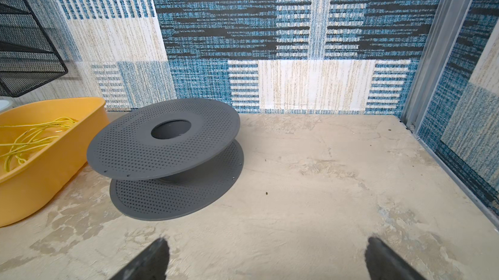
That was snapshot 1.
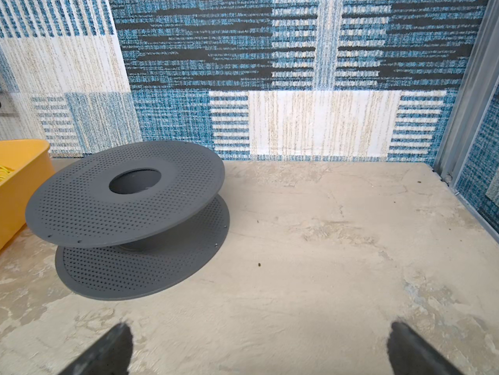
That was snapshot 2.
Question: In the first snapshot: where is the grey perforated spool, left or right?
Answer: Left.

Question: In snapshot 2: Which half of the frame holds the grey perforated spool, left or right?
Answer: Left.

